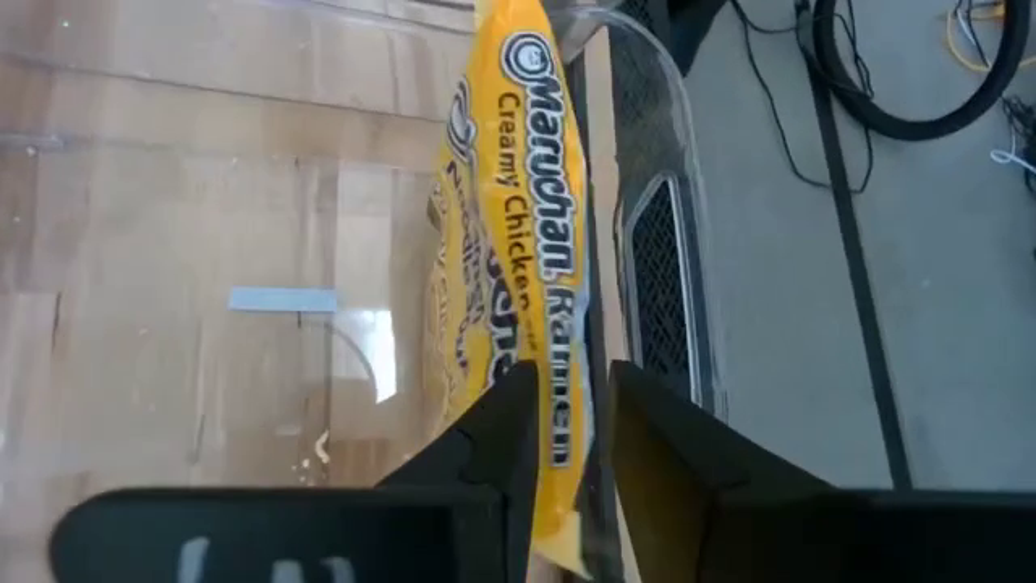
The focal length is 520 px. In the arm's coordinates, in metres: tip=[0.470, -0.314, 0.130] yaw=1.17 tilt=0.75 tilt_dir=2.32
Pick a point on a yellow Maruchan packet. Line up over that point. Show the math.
Yellow Maruchan packet: pixel (526, 212)
Spot straight below the gripper: (565, 388)
Error right in the picture ≈ -0.010 m
Error up in the picture ≈ 0.039 m
Picture right, in the arm's axes = (cos(yaw), sin(yaw)) = (cos(1.17), sin(1.17)) = (0.390, 0.921)
Picture up, in the arm's axes = (-sin(yaw), cos(yaw)) = (-0.921, 0.390)
Move = error right × picture right + error up × picture up = -0.010 × (0.390, 0.921) + 0.039 × (-0.921, 0.390) = (-0.040, 0.006) m
Target = tip + move = (0.470, -0.314) + (-0.040, 0.006) = (0.430, -0.308) m
Distance to move = √((-0.040)² + 0.006²) = 0.040 m
Lined up before moving (within 0.02 m)? 0.040 ≥ 0.02, so no
